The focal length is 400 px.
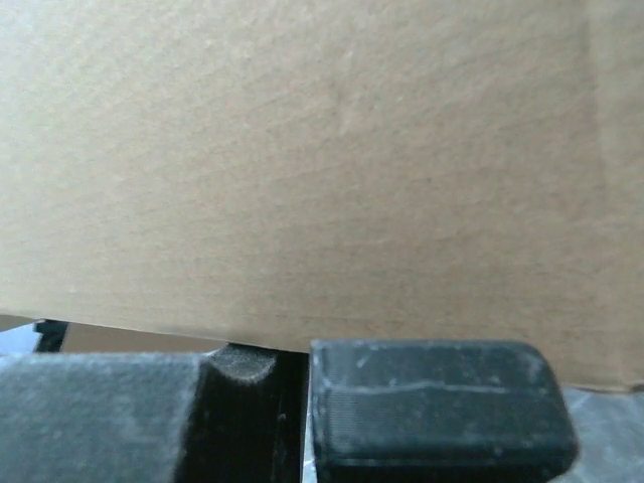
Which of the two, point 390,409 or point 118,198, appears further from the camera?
point 118,198

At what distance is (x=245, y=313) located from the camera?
0.084 metres

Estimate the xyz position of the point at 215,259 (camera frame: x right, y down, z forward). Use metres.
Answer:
(-0.024, 0.004, 0.083)

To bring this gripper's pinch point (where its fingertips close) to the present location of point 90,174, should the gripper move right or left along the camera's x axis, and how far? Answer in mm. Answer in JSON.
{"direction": "left", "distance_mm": 55}

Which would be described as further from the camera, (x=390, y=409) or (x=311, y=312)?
(x=311, y=312)

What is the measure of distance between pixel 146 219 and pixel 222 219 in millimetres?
23

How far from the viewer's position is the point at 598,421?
0.391m

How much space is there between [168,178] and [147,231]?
0.054 ft

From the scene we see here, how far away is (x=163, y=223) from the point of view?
0.087m

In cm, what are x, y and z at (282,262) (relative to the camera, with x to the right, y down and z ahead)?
(-0.9, 0.4, 7.5)

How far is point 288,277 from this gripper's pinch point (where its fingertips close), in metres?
0.075

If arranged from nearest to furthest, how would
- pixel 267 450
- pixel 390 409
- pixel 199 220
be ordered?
pixel 390 409 → pixel 267 450 → pixel 199 220

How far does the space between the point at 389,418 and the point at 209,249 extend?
61 mm

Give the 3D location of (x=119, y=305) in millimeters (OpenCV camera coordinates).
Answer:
(-57, 18, 107)

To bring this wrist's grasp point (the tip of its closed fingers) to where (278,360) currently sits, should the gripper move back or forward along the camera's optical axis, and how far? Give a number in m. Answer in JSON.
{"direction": "back", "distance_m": 0.074}

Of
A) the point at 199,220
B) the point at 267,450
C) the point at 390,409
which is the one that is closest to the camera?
the point at 390,409

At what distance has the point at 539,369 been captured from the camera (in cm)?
3.4

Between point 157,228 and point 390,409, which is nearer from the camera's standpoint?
point 390,409

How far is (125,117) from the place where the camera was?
0.082 m

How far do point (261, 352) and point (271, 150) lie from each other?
4.0cm

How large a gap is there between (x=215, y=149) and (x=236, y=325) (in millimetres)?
37

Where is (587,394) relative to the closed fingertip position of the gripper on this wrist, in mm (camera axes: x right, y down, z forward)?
(272, 146, 259)

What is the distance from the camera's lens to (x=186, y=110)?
74 millimetres

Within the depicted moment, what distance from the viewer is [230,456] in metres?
0.044

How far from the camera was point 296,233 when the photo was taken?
0.072 metres

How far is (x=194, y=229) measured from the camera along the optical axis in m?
0.083
